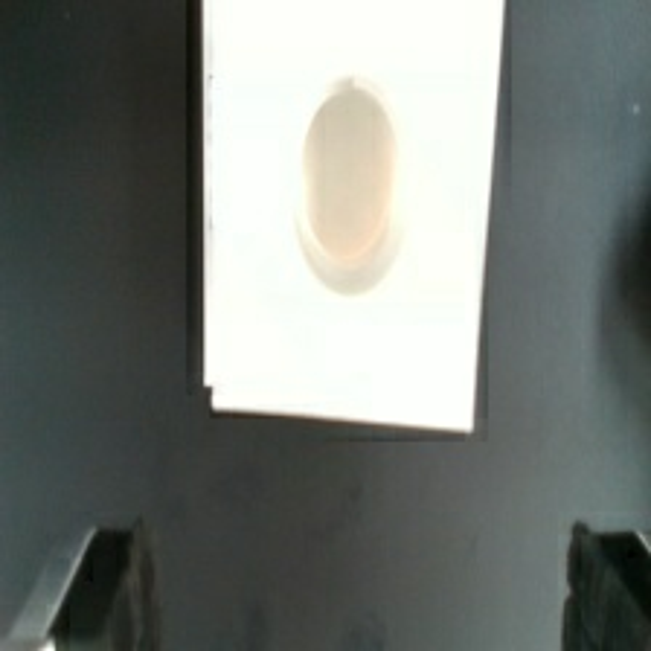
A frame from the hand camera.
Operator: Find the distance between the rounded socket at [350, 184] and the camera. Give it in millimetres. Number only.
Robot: 158
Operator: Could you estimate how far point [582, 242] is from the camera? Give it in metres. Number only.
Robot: 0.160
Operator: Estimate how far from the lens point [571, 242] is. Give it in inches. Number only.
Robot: 6.3
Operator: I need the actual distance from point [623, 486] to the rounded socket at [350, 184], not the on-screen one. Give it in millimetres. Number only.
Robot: 120
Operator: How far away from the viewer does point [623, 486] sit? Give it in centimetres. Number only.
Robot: 17.1
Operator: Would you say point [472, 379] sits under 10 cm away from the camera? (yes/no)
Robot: No
